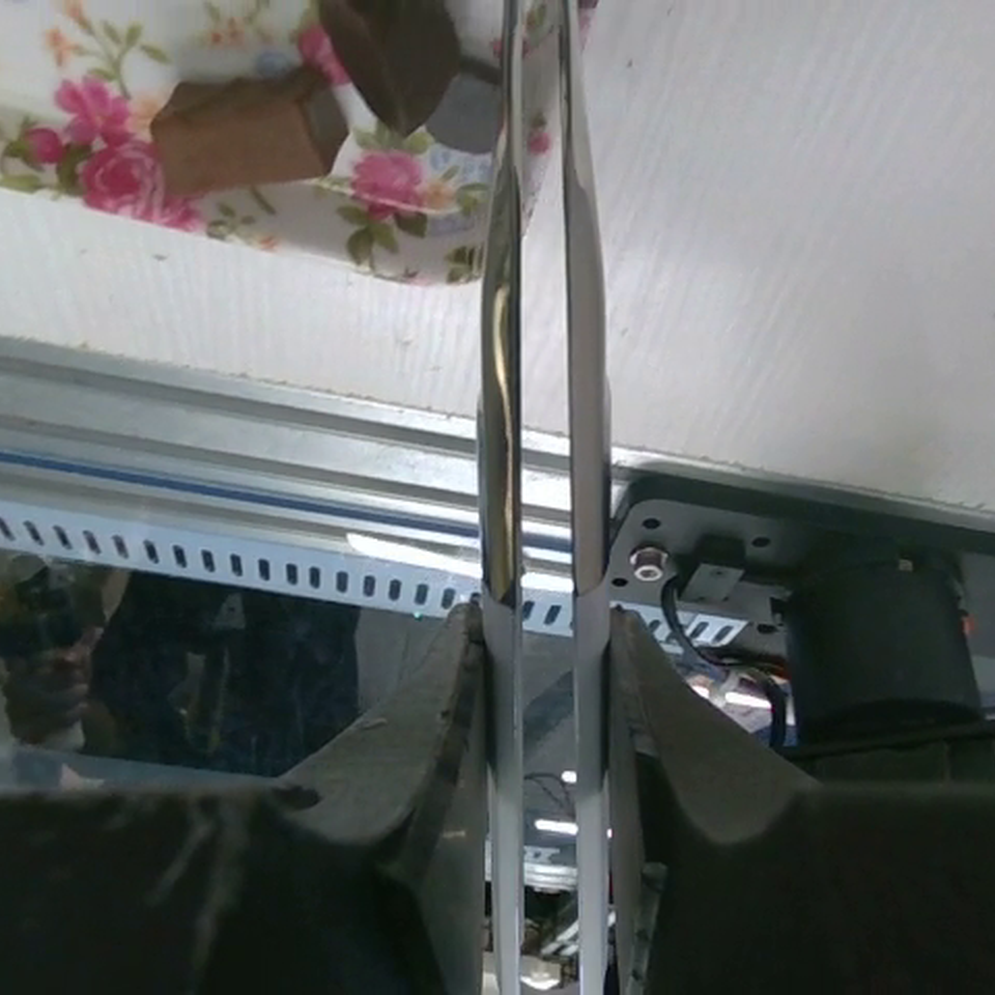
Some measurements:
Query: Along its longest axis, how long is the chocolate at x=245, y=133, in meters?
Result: 0.038m
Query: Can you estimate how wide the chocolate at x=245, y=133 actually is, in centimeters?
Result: 2.2cm
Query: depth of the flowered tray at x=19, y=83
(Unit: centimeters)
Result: 19.0cm
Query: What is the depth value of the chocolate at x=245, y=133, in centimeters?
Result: 17.7cm
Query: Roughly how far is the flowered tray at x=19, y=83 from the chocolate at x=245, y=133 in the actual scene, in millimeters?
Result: 58mm
